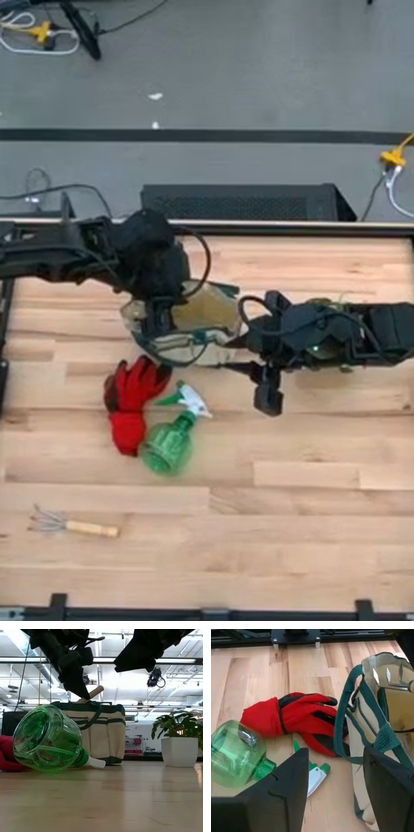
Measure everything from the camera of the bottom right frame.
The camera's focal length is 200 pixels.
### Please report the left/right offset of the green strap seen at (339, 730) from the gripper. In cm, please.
Right: 1.7 centimetres

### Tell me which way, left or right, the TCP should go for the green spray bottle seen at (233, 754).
Left

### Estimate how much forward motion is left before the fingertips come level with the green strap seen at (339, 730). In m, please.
Around 0.152 metres

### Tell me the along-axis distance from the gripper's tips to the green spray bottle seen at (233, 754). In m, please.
Around 0.134 metres

